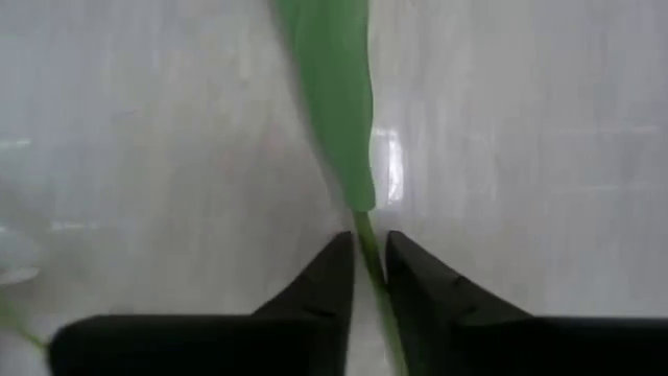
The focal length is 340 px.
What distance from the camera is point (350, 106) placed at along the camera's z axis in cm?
9.9

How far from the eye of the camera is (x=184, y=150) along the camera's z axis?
0.330 feet

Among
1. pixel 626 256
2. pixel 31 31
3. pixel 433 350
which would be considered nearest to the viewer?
pixel 433 350

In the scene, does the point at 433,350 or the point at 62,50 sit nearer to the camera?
the point at 433,350

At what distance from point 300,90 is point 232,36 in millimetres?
27

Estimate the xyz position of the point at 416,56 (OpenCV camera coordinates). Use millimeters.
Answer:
(25, -43, 108)

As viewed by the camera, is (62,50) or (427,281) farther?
(62,50)

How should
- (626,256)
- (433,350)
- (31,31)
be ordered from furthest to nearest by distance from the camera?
(626,256) > (31,31) > (433,350)

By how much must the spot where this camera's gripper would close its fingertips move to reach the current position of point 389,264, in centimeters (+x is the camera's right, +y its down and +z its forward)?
(0.4, 0.2, -1.4)

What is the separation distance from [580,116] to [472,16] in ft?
0.17

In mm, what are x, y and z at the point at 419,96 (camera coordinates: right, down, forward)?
(26, -30, 108)

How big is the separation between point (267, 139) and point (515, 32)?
89 millimetres

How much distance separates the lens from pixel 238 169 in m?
0.10

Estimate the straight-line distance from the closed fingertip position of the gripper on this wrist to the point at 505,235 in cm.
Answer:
4.5

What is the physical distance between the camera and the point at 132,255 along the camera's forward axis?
0.10m

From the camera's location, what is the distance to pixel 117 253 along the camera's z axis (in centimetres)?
9.9

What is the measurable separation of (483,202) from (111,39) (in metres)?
0.13

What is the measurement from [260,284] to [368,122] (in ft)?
0.20

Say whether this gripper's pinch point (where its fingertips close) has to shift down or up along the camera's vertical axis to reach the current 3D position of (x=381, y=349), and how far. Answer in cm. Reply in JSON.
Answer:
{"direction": "down", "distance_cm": 3.3}

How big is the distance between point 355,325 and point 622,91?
0.12 meters

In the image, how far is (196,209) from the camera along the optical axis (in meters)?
0.10

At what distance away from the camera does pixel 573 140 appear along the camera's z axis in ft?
0.37

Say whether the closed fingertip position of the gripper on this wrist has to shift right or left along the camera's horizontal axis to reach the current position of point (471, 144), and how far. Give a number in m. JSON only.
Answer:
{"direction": "right", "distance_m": 0.033}

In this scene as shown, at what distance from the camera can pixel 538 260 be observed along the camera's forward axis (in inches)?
4.44

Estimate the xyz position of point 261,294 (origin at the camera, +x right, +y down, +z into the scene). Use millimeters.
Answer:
(-24, 32, 104)

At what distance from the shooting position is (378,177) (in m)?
0.11

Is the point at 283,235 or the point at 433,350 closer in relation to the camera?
the point at 433,350
